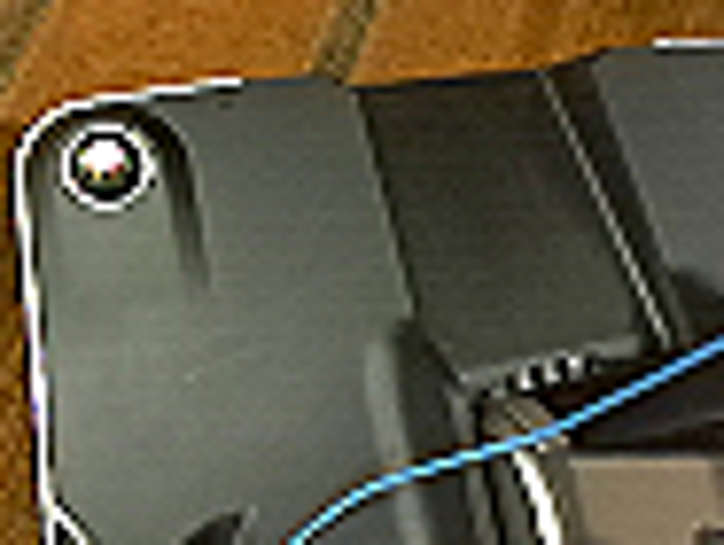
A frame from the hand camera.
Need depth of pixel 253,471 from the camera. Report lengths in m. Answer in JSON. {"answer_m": 0.401}
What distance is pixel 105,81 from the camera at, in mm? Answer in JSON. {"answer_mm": 758}
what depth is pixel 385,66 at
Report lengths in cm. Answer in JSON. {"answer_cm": 81.7}
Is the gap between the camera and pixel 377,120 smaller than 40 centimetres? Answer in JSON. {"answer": false}
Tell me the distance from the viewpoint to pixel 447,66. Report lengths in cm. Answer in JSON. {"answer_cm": 82.8}
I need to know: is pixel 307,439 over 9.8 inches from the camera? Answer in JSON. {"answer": true}
